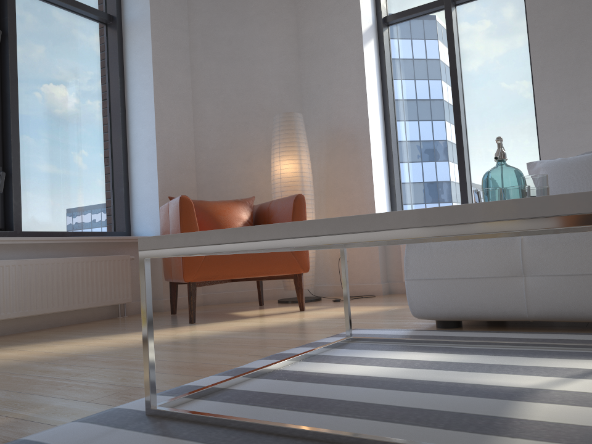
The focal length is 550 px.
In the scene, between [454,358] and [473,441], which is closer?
[473,441]

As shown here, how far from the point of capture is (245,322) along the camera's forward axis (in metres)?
3.22

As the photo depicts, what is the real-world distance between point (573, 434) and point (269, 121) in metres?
4.18

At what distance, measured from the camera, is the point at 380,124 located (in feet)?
15.9

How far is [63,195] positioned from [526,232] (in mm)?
3439

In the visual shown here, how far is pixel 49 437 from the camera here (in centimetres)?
120

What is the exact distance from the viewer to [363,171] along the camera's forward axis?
4.66 metres

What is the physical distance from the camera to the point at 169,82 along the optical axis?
4567 mm

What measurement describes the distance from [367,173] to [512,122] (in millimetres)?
1242

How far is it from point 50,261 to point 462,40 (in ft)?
12.2

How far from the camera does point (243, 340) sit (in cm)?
255

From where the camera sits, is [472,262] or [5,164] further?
[5,164]

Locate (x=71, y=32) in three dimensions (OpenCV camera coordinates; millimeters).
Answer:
(-1795, -1514, 4334)

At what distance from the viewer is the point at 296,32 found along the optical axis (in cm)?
505

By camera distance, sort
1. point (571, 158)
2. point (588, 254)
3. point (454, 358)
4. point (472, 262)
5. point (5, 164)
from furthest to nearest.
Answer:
point (5, 164)
point (571, 158)
point (472, 262)
point (588, 254)
point (454, 358)

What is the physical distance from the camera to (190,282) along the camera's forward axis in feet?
11.0

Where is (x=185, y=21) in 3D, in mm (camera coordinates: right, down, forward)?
(-973, -1774, 4807)

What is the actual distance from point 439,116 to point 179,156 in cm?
228

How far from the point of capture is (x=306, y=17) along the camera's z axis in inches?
197

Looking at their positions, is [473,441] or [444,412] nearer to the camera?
[473,441]

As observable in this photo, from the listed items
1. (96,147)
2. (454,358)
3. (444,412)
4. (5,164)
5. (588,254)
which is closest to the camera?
(444,412)

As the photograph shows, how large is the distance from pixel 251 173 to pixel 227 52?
3.65ft

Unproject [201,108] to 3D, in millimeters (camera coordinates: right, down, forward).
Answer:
(-829, -997, 4801)
